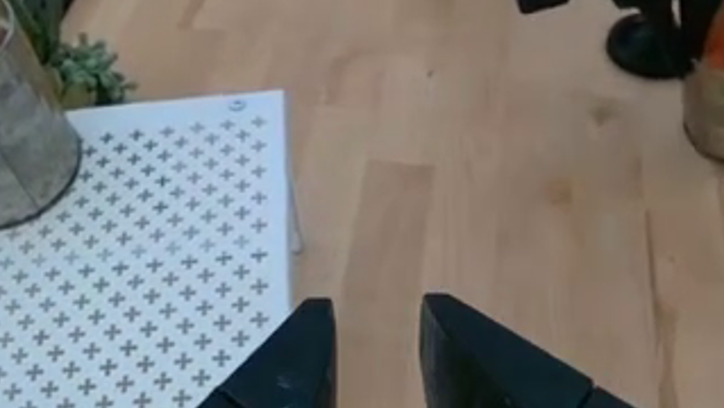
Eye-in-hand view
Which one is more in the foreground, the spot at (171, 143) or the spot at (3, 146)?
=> the spot at (3, 146)
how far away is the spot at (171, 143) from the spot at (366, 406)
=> about 18.9 cm
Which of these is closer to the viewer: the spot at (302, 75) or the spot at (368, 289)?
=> the spot at (368, 289)
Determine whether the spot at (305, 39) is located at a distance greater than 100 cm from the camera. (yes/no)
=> no
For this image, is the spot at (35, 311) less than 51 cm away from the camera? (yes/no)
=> yes
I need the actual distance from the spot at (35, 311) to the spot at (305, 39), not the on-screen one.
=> about 36.5 cm
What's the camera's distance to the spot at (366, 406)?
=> about 43.1 cm
